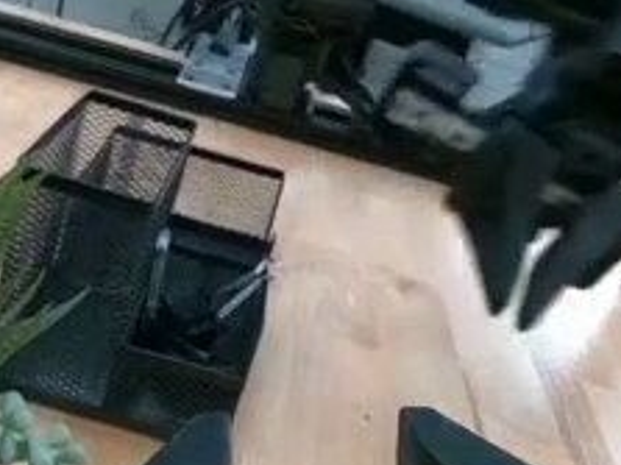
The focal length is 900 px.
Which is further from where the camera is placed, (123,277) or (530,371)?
(530,371)

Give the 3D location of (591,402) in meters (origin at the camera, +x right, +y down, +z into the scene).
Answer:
(0.150, 0.092, 0.496)

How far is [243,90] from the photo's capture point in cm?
74.1

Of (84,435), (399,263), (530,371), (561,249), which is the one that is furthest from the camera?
(399,263)

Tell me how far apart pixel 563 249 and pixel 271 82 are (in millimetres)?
392

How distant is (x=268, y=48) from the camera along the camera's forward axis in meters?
0.733

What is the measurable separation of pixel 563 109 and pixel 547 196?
3.9 centimetres

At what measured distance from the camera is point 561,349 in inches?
21.35

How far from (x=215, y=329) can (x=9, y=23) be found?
1.523 feet

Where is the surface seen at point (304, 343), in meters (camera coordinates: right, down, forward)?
(-0.004, 0.057, 0.461)

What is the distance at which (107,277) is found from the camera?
0.350 m

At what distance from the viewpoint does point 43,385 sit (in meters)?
0.356

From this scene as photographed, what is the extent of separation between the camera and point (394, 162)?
2.479 feet

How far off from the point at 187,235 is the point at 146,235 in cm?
10.7

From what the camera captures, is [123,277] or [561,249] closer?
[123,277]

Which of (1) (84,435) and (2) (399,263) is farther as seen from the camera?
(2) (399,263)

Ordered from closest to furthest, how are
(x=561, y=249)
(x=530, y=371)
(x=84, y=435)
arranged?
(x=84, y=435) → (x=561, y=249) → (x=530, y=371)

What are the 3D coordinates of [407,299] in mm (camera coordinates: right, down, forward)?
(56, 40, 544)

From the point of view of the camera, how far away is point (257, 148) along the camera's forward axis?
701mm

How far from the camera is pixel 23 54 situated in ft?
2.373

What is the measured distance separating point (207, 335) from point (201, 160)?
14.4 centimetres

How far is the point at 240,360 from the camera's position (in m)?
0.386
